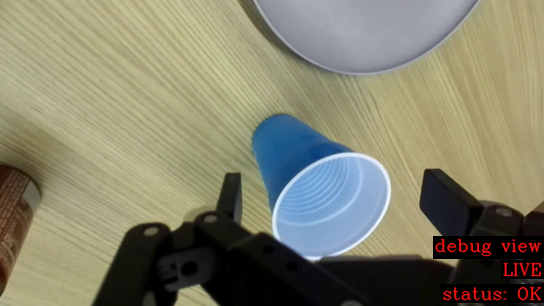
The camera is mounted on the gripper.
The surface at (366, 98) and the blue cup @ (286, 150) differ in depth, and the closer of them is the blue cup @ (286, 150).
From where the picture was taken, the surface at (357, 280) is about 0.09 m away.
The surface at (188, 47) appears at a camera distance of 0.27 m.
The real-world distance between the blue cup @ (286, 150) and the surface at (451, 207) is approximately 0.14 m.
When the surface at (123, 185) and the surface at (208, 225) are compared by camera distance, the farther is the surface at (123, 185).
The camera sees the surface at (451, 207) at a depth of 0.13 m.
